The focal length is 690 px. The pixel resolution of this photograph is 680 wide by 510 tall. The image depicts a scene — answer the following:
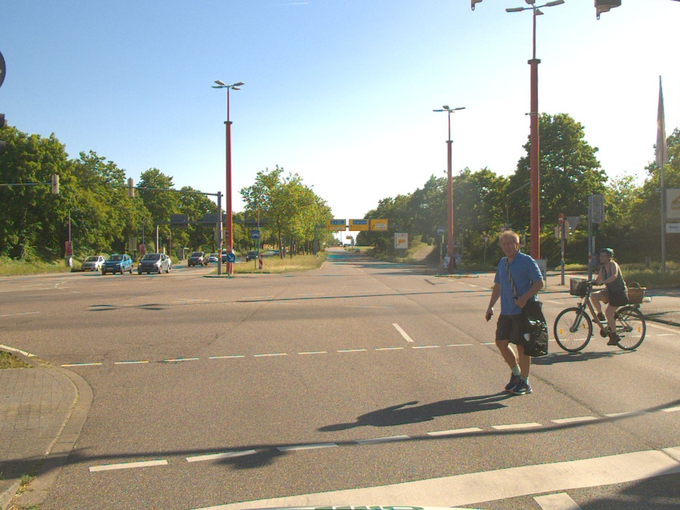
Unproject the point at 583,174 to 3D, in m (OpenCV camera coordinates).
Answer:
(22.55, -7.10, 63.81)

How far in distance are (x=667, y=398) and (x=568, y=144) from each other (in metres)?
60.8

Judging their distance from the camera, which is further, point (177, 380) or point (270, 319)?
point (270, 319)

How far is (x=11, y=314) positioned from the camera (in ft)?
56.5

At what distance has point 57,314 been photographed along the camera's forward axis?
17.2 meters

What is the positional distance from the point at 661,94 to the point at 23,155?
185ft

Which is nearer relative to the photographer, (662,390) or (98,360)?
(662,390)

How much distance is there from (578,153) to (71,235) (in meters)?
52.1

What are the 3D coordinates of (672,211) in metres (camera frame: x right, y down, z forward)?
(16.92, -2.13, 35.13)

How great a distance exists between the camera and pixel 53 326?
47.3 ft

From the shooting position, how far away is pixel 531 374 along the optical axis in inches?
313

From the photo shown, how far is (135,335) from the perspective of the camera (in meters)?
12.9

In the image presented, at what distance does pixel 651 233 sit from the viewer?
67.7 m

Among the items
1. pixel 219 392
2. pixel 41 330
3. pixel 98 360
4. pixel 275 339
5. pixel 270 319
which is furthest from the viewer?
pixel 270 319

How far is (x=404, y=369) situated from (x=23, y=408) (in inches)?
190

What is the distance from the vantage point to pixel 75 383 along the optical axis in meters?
8.35

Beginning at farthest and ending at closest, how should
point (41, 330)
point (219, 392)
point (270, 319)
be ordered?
point (270, 319) > point (41, 330) > point (219, 392)

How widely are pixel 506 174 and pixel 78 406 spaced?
71266mm

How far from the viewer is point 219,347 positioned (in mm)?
11539

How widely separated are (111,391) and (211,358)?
2.54m

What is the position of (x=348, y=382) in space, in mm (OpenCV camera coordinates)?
(106, 1493, 8425)

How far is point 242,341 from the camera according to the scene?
12.1 m

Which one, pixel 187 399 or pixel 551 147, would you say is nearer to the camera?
pixel 187 399
